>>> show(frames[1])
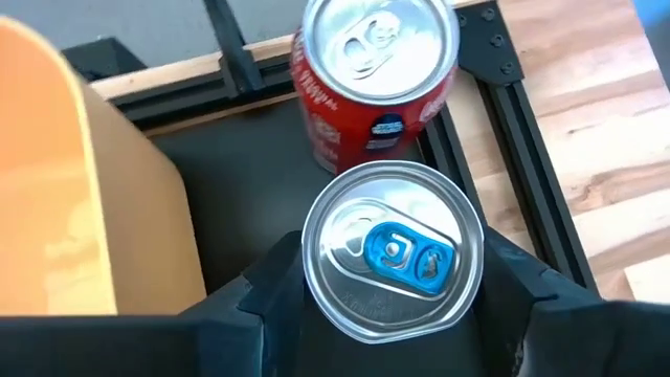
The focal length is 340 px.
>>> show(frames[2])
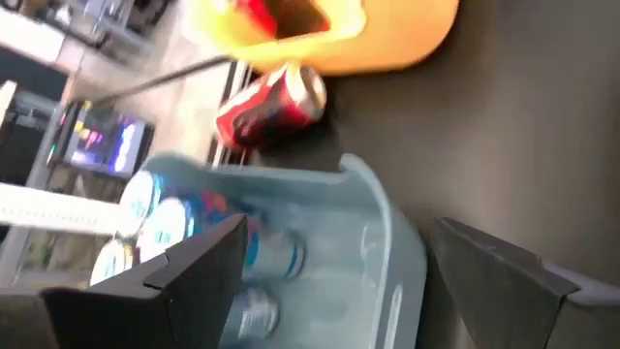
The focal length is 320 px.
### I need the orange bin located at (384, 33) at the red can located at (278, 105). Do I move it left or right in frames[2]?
Left.

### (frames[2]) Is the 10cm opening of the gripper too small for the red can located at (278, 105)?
No.

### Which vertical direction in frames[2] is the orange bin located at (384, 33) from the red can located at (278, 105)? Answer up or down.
Up.

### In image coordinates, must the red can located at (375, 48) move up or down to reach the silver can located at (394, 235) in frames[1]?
Down.

